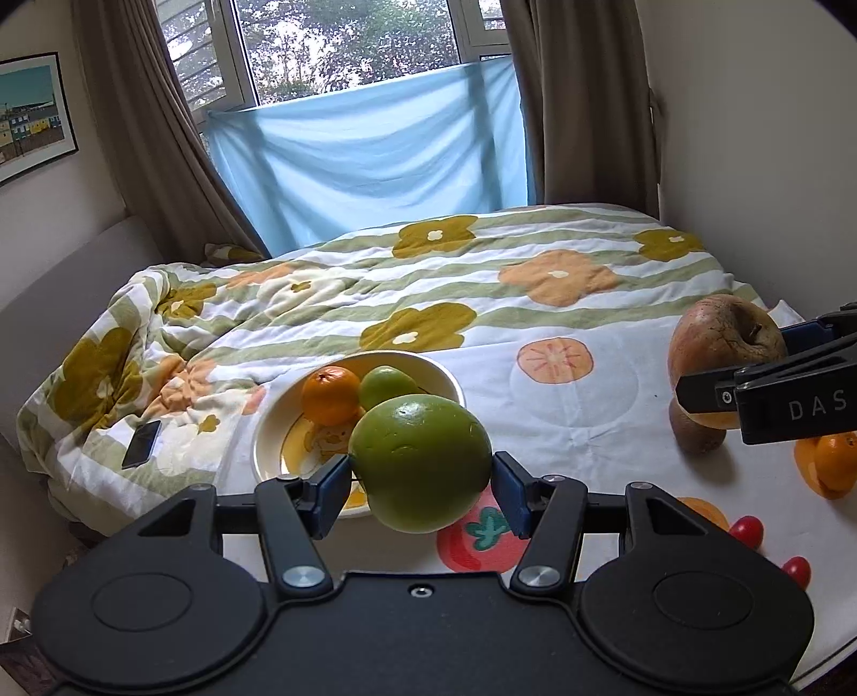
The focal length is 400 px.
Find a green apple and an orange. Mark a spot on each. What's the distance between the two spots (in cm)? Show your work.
Green apple: at (421, 453), depth: about 12.6 cm
Orange: at (331, 390), depth: about 36.3 cm
Difference in the image plane: about 8.3 cm
Depth difference = 36.3 - 12.6 = 23.7 cm
Straight-line distance = sqrt(difference in the image plane^2 + depth difference^2) = sqrt(8.3^2 + 23.7^2) = 25.1 cm
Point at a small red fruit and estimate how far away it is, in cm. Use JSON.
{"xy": [742, 528], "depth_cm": 19.7}
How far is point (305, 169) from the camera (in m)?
1.475
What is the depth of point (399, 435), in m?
0.129
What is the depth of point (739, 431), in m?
0.282
